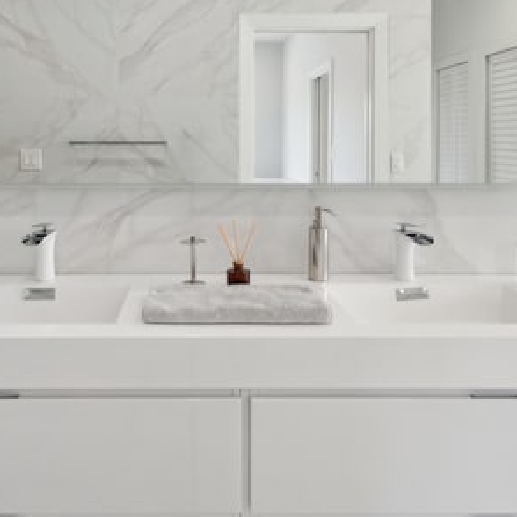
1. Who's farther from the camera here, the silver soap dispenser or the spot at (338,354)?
The silver soap dispenser.
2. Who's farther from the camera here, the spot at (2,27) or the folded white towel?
The spot at (2,27).
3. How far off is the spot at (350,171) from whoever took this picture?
1.82 m.
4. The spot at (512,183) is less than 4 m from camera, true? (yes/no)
Yes.
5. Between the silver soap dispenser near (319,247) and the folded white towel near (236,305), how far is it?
0.39 m.
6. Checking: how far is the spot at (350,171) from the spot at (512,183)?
0.40 m.
